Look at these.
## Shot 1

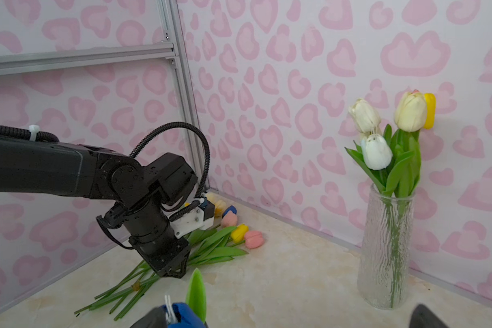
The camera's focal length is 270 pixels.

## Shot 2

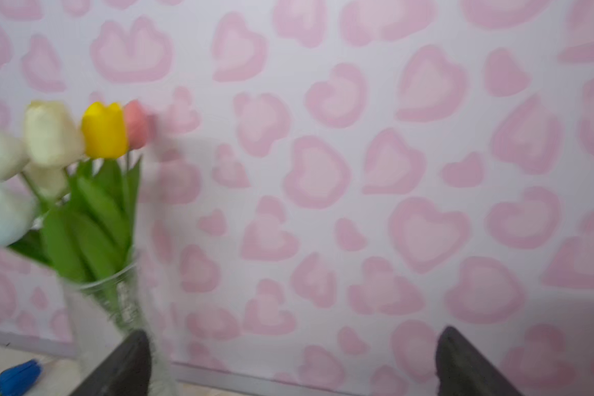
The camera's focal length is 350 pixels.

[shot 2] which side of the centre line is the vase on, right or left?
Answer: left
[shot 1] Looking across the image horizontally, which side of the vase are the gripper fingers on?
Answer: left
